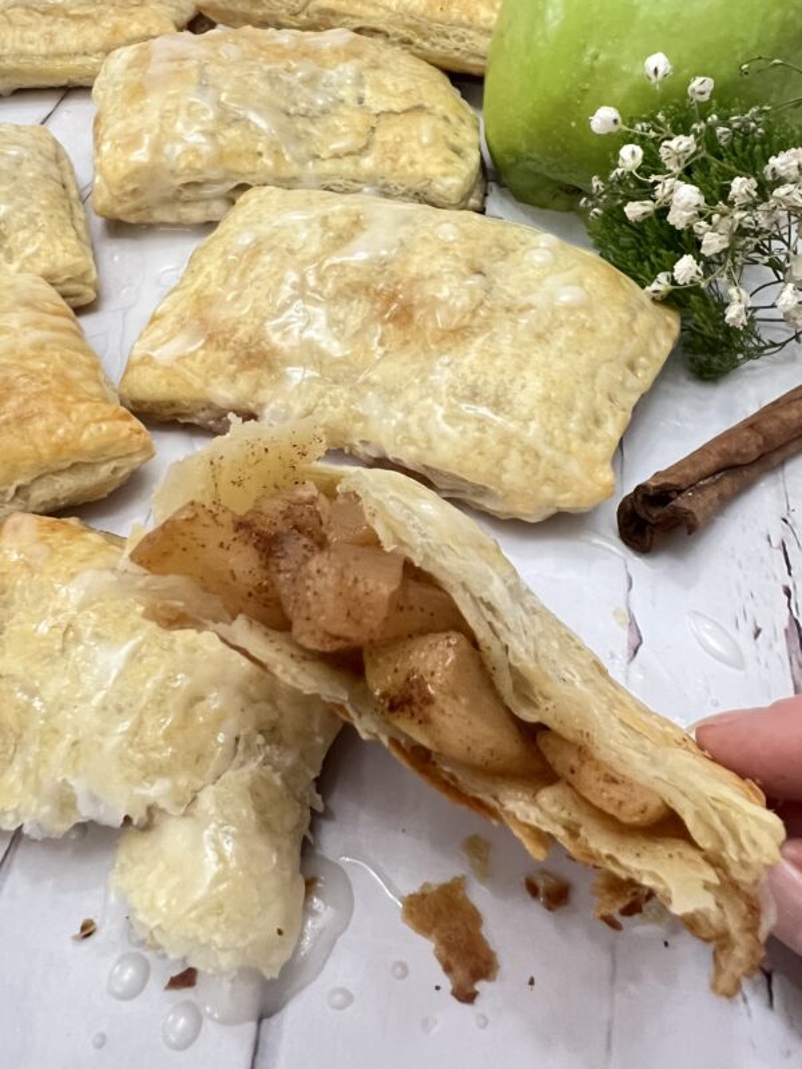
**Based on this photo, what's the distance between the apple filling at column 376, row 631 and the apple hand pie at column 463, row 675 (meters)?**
About 0.014 m

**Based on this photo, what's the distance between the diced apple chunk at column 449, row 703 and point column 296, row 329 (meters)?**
About 0.120 m

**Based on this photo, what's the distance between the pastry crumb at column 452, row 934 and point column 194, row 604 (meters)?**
About 0.069 m

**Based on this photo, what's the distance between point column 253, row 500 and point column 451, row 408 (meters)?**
About 0.077 m

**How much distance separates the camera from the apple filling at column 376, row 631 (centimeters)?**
About 22.0 cm

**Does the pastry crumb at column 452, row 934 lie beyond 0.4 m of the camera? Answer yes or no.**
No

